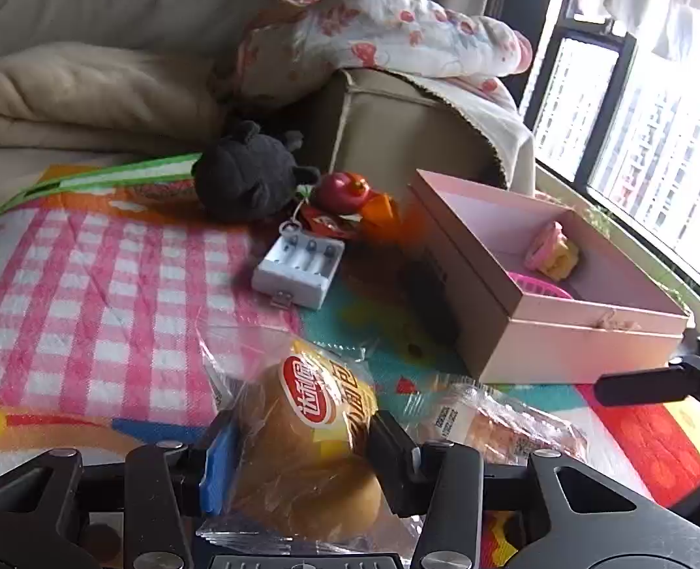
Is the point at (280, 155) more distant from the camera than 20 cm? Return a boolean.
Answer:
true
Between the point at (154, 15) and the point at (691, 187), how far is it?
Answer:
about 241.9 cm
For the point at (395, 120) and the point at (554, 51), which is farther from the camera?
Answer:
the point at (554, 51)
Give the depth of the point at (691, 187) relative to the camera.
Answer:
about 199.6 cm
